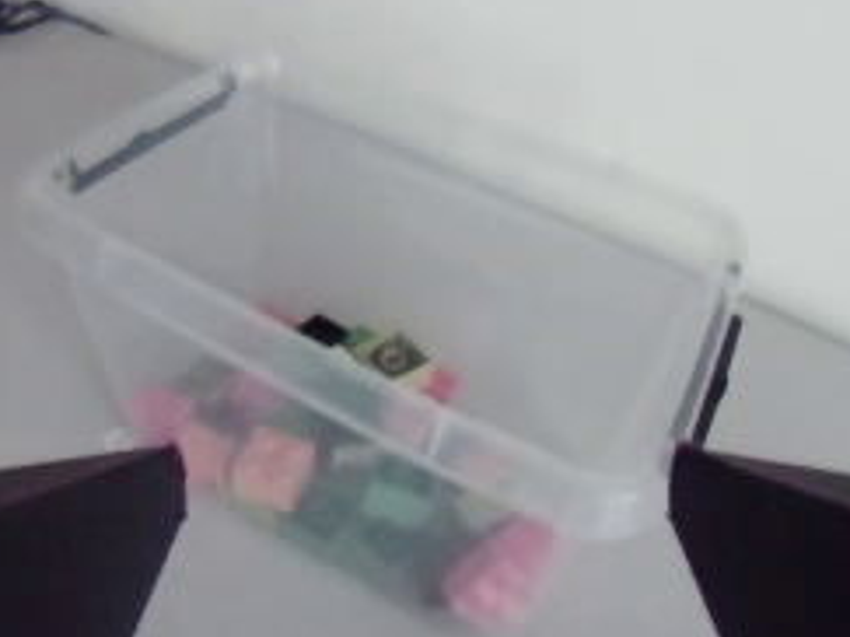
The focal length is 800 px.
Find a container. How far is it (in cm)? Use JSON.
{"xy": [271, 211], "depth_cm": 46.7}
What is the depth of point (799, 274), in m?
0.580
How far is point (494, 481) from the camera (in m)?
0.231
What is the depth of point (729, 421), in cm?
49.3
